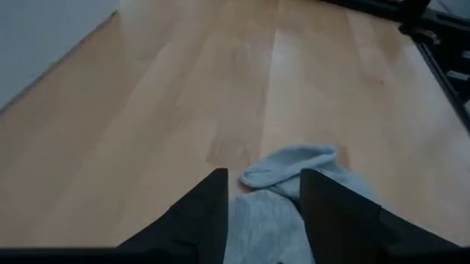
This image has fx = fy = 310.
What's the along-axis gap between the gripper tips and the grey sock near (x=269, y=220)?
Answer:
3.0 in
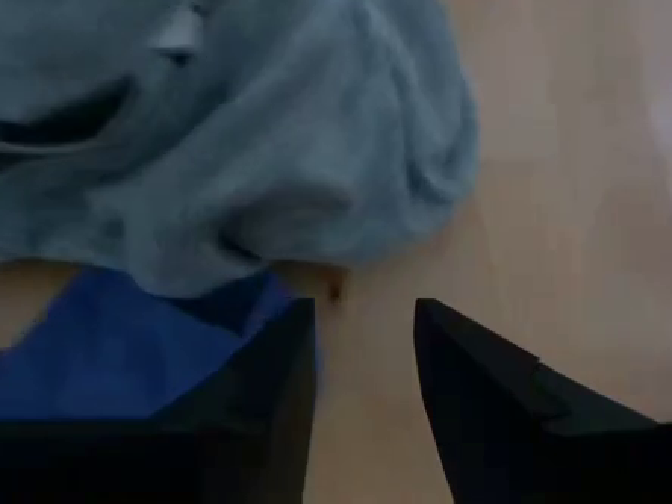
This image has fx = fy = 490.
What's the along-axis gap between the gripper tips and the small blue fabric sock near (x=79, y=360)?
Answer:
1.2 in
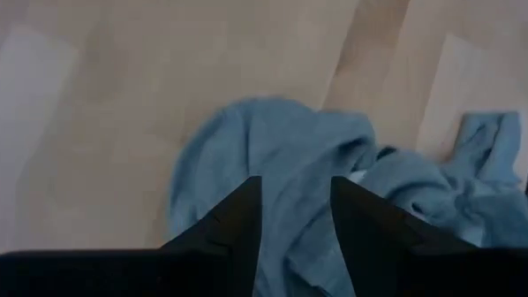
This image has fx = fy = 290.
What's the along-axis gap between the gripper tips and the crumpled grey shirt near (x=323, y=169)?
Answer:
2.8 in
